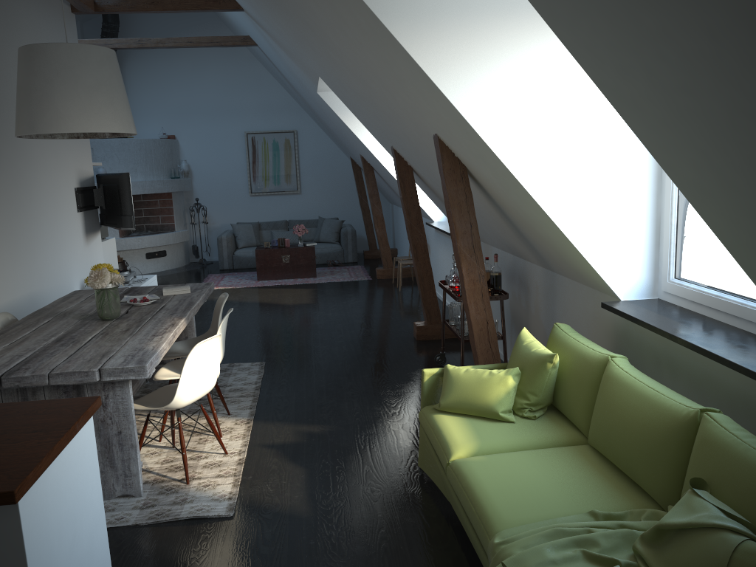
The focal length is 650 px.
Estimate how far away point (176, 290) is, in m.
5.107
